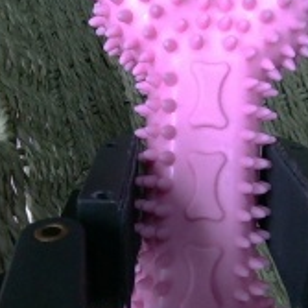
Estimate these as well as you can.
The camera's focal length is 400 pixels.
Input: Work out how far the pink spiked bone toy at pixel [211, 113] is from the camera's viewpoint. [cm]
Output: The pink spiked bone toy at pixel [211, 113] is at a depth of 7.7 cm.
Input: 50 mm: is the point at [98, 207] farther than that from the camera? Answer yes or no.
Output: yes
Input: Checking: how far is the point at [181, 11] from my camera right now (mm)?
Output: The z-distance from the camera to the point at [181, 11] is 79 mm.
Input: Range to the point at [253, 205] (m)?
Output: The point at [253, 205] has a depth from the camera of 0.080 m.
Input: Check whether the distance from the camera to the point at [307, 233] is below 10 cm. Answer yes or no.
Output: yes
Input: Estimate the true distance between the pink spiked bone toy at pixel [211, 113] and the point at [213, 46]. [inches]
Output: From the pink spiked bone toy at pixel [211, 113] to the point at [213, 46] it is 0.5 in.
